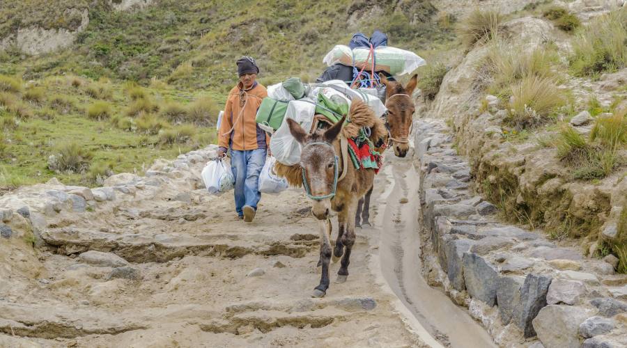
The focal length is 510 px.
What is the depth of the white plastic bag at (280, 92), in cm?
594.1
